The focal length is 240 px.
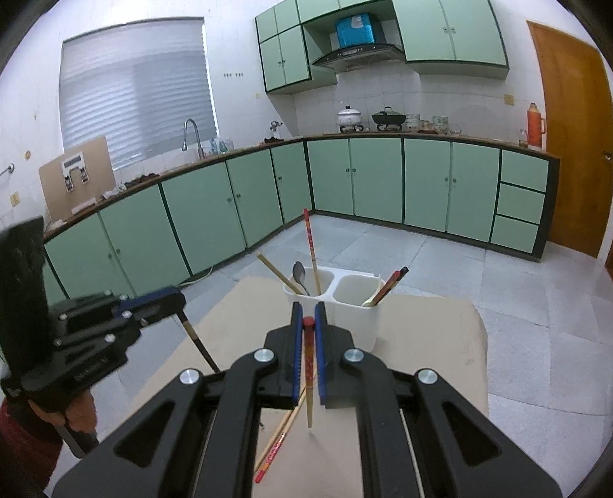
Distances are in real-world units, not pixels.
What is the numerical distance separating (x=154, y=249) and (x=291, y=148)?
138.4 cm

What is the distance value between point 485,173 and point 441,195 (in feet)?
1.262

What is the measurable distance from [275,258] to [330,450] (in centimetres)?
151.7

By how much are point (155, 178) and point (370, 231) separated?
5.316 feet

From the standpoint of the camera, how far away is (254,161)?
1.692 m

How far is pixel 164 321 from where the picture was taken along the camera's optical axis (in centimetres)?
121.9

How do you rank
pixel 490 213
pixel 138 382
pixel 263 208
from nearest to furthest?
1. pixel 138 382
2. pixel 490 213
3. pixel 263 208

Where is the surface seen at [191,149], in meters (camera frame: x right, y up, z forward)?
(-0.999, 0.869, 1.772)

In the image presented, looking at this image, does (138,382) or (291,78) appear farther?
(291,78)

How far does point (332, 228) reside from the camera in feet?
6.675

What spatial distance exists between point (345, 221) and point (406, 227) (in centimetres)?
57.4

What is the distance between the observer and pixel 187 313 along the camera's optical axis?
1.261 m

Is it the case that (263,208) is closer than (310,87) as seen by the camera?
Yes

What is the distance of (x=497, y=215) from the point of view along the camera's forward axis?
123.1 cm

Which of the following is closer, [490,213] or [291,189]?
[490,213]

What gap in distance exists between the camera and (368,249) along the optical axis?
1.643 m

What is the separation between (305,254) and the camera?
1703 millimetres

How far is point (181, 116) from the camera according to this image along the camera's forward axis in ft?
5.278

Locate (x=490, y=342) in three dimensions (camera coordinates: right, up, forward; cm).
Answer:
(82.9, -41.9, 77.6)

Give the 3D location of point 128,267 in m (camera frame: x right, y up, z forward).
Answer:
(-1.095, -0.113, 1.165)

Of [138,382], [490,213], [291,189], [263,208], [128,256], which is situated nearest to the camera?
[138,382]

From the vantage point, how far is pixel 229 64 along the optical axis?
173.7 centimetres

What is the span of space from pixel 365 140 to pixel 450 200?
2.587 ft
